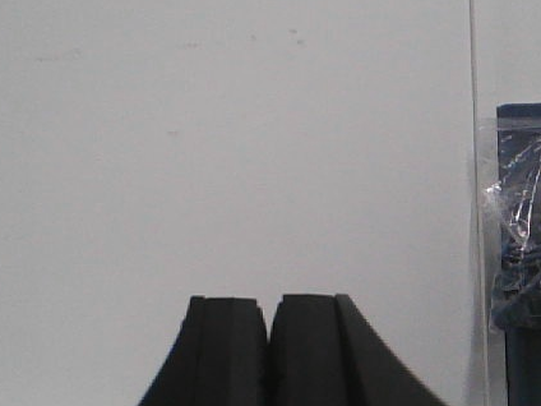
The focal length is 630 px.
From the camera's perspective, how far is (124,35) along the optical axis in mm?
847

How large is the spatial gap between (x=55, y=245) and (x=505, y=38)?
2.178 feet

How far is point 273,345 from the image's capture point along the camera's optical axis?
9.7 cm

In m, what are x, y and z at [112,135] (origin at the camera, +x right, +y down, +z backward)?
(-0.213, -0.091, -0.852)

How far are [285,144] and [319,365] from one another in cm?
76.2

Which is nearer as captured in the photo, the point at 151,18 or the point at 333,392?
the point at 333,392

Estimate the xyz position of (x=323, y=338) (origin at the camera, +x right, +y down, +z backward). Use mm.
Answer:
(8, 21, -97)

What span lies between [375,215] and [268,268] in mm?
160

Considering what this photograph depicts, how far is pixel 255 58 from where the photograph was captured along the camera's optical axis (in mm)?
845

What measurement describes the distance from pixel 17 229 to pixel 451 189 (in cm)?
58.5

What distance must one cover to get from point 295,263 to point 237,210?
0.105 meters

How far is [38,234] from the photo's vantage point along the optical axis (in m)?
0.856

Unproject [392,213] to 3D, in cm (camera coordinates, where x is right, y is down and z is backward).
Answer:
(16.3, 1.5, -84.5)

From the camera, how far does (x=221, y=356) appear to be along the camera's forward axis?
0.091 metres

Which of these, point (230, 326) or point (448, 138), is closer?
point (230, 326)

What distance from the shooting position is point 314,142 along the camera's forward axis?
2.776 feet

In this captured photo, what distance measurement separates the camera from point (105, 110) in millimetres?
851

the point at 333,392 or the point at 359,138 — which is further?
the point at 359,138

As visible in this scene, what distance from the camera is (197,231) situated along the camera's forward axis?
2.793 ft

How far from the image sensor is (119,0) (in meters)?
0.846

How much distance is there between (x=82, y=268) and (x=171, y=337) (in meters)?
0.152
